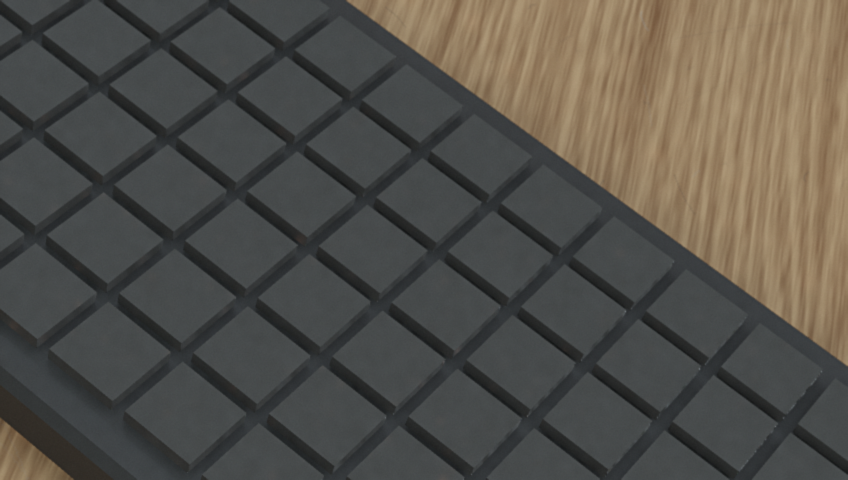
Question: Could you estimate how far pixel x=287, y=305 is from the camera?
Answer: 39.6 centimeters

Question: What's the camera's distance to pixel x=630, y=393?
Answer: 40.3 centimeters

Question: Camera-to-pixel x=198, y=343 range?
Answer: 38.9 centimeters

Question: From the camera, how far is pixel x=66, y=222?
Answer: 39.6 centimeters

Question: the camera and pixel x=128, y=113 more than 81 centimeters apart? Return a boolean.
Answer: false

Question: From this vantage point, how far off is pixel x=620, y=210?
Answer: 43.6 centimeters

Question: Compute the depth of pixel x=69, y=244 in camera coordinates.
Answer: 39.3 centimeters

